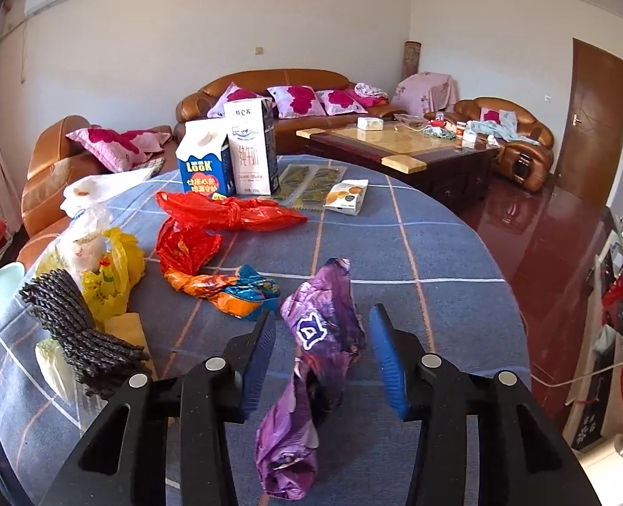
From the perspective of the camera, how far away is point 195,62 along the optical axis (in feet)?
6.275

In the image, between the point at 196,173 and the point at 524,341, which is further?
the point at 196,173

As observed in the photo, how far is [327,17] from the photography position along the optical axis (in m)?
2.305

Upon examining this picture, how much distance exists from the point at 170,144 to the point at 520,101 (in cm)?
384.1

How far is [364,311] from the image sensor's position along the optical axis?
19.3cm

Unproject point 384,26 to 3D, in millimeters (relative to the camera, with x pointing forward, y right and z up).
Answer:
(2745, 1048, 3306)

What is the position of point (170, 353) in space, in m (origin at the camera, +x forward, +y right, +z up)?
(0.162, -0.101, -0.072)

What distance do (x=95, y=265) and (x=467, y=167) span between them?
1.640 m

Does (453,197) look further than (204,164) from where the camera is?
Yes

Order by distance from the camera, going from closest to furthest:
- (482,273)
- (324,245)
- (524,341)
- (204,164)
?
1. (524,341)
2. (482,273)
3. (324,245)
4. (204,164)

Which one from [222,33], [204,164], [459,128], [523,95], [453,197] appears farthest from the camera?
[523,95]

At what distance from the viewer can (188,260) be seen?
8.67 inches

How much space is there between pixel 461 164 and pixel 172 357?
149.8cm

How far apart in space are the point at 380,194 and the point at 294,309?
0.758 ft

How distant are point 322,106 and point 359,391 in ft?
8.599

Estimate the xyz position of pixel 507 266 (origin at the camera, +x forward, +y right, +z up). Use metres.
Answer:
(1.258, 1.138, -0.086)

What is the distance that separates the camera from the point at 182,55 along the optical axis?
179.9cm

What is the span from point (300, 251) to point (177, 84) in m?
2.648

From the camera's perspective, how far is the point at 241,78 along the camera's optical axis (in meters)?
2.083

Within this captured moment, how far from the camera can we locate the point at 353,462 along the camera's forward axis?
105 mm

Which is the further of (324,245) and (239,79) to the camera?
(239,79)

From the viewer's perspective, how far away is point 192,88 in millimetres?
2050

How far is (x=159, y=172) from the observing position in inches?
43.60
